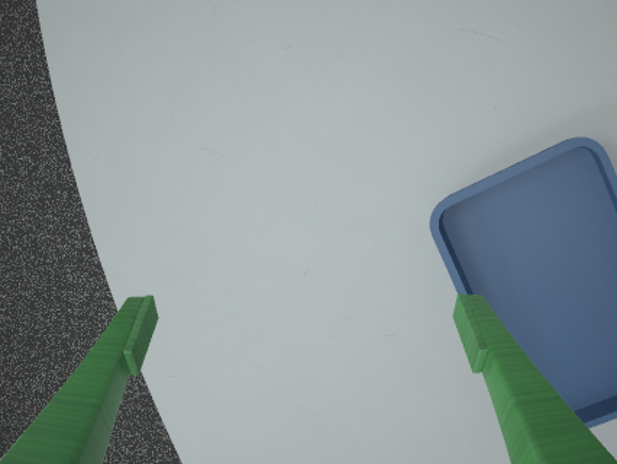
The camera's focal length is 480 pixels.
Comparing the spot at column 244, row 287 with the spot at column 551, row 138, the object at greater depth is the spot at column 244, row 287.
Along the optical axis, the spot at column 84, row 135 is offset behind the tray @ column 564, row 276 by 18.9 cm.
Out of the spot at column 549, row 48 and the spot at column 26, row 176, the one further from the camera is the spot at column 26, row 176.
